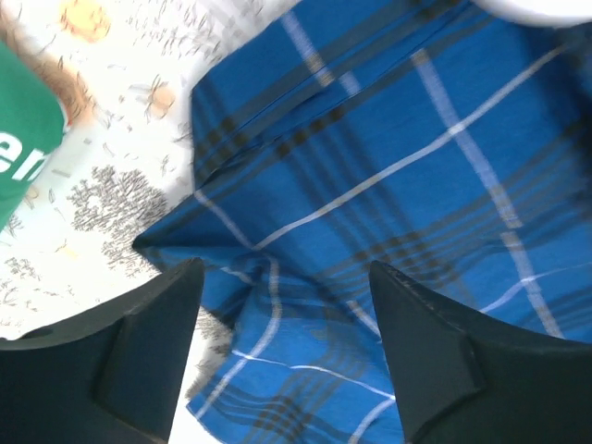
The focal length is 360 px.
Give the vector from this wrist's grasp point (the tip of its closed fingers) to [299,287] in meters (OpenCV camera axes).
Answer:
(0.008, 0.018, 0.063)

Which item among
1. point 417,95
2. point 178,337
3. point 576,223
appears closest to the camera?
point 178,337

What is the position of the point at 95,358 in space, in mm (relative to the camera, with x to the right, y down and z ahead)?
(-38, 26, 70)

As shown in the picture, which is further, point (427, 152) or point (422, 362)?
point (427, 152)

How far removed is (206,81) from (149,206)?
8.5cm

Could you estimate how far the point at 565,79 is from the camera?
0.176m

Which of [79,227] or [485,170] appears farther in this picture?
[79,227]

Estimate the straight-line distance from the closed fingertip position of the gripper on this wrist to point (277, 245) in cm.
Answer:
6.3

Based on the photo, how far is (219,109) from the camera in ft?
0.531

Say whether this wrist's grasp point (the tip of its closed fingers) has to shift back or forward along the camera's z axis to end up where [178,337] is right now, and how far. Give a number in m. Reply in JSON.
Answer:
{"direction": "back", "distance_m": 0.028}

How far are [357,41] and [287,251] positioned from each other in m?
0.117

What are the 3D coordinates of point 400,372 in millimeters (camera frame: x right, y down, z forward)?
(35, 45, 112)

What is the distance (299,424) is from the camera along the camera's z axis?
250 mm

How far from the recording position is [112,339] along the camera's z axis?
77mm

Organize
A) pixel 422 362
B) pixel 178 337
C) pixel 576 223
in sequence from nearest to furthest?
1. pixel 422 362
2. pixel 178 337
3. pixel 576 223

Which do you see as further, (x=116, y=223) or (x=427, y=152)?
(x=116, y=223)

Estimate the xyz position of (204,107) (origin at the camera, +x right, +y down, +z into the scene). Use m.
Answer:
(-0.038, -0.053, 0.165)

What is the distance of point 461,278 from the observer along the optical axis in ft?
0.728

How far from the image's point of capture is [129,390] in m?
0.084

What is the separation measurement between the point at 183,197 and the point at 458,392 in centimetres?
17.2

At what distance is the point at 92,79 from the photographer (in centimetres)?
17.5

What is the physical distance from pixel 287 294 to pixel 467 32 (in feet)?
0.516

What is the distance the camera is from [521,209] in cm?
19.4

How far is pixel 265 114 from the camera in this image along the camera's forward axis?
0.157 m

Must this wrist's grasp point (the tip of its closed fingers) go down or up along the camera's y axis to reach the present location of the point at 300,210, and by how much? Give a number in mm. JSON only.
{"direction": "up", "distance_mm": 26}

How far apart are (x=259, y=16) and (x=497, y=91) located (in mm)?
120

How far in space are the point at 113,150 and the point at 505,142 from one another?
8.04 inches
